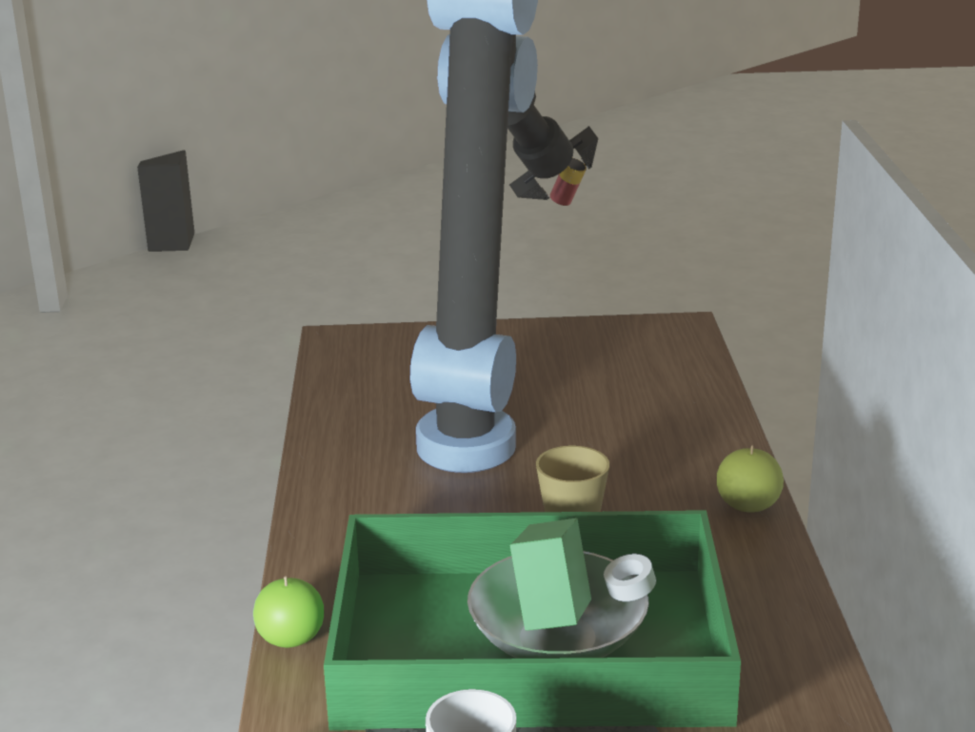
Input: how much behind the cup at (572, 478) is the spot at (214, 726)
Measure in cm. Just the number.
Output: 67
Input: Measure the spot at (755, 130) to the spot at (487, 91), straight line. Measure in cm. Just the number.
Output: 356
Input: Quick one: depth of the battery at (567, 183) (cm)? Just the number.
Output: 213
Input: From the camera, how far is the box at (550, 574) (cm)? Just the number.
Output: 147
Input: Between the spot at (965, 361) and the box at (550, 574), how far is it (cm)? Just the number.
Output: 55
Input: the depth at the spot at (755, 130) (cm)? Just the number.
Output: 513
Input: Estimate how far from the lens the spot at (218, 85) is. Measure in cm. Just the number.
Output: 425
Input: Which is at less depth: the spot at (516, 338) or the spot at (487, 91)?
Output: spot at (487, 91)
